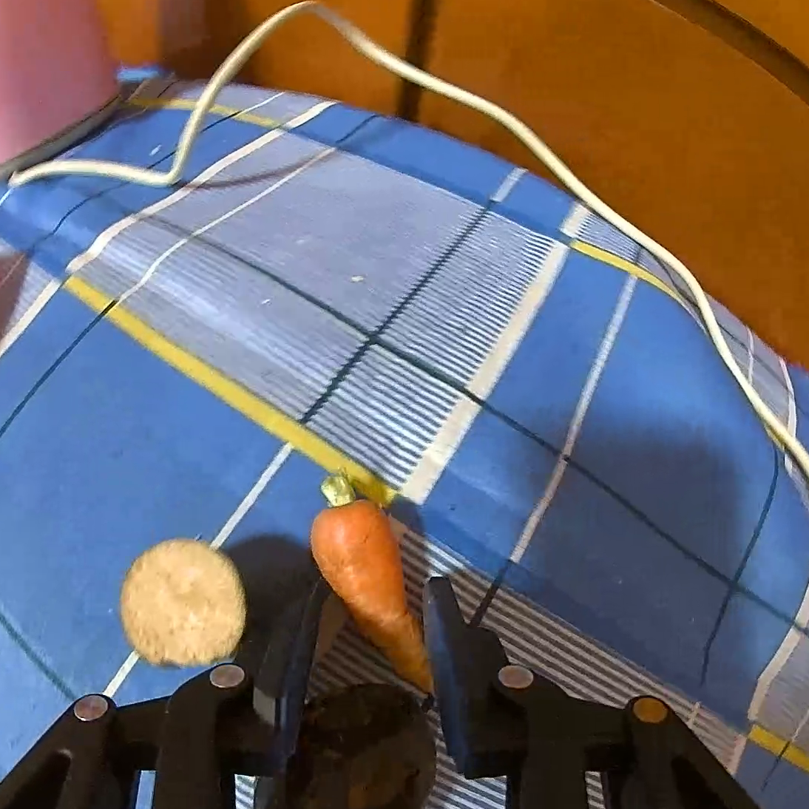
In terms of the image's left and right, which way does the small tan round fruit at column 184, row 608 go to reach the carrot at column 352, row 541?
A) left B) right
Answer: B) right
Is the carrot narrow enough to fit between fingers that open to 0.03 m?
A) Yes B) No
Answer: A) Yes
